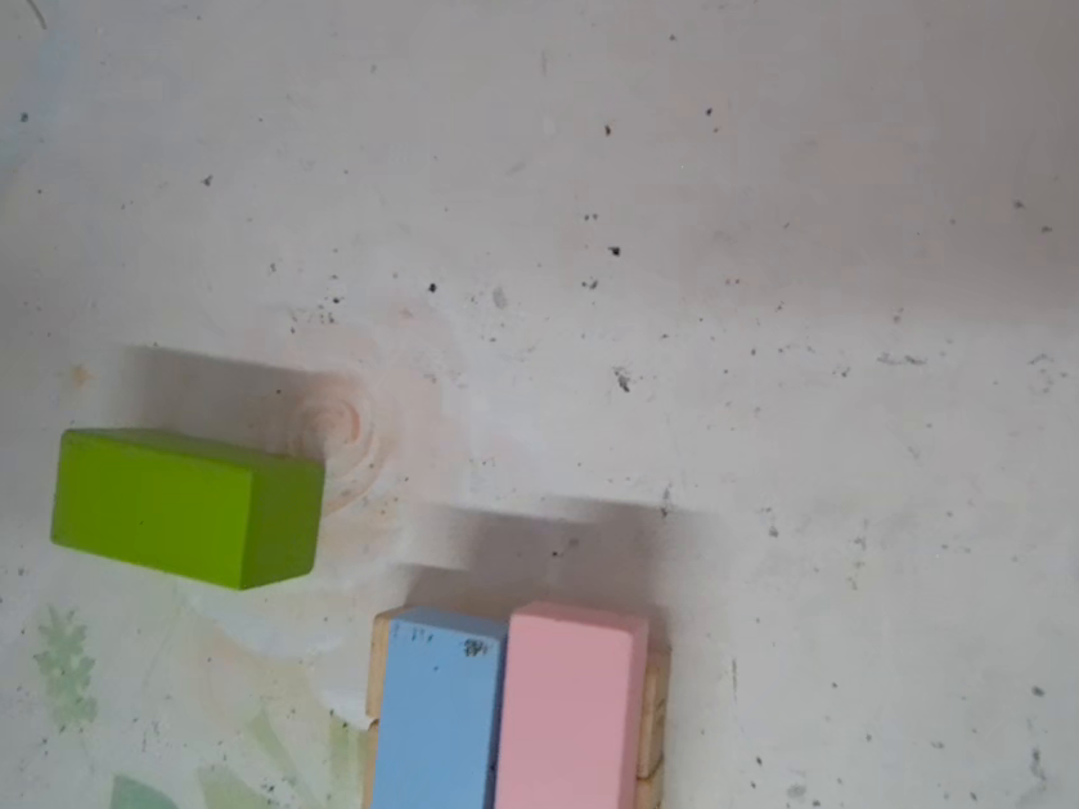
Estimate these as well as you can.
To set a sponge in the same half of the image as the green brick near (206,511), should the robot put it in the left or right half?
left
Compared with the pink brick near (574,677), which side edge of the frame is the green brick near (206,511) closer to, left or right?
left
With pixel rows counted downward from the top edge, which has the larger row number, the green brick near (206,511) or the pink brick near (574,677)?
the pink brick
